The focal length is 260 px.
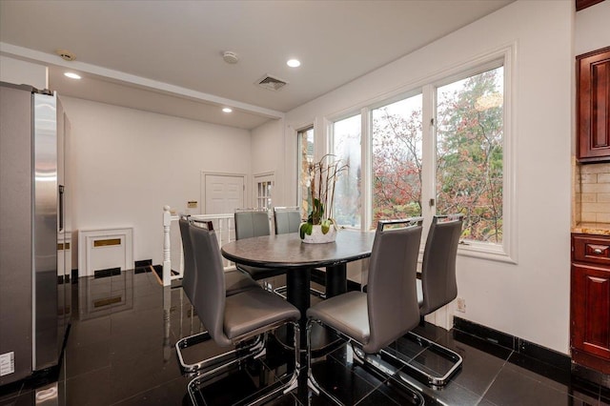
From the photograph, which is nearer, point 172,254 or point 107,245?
point 107,245

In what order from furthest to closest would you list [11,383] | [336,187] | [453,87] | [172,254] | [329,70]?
[172,254] → [336,187] → [329,70] → [453,87] → [11,383]

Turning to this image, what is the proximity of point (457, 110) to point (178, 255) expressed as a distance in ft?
16.9

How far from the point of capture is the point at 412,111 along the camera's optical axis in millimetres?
2973

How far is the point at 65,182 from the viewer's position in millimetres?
2396

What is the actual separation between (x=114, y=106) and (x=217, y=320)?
15.4 ft

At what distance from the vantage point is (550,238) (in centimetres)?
190

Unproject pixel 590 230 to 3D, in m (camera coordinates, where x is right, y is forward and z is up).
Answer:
(1.89, 1.70, -0.18)

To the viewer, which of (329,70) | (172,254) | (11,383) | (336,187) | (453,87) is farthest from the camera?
(172,254)

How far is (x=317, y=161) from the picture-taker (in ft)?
13.4

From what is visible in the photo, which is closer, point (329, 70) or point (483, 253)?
point (483, 253)

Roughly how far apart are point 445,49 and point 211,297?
3.00 metres

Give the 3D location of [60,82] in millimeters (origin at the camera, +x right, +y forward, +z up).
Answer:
(-3289, 3463, 1622)

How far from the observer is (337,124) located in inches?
156

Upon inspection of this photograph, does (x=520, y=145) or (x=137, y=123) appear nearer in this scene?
(x=520, y=145)

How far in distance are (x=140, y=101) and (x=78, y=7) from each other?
2.21 meters

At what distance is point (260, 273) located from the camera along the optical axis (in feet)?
8.28

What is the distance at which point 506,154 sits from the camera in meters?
2.14

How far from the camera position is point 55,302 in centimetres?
183

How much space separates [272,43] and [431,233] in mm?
2388

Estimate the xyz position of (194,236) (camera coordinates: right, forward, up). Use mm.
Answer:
(-628, 1468, -193)

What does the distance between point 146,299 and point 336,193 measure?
9.35 feet

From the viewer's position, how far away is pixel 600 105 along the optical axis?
5.82 ft
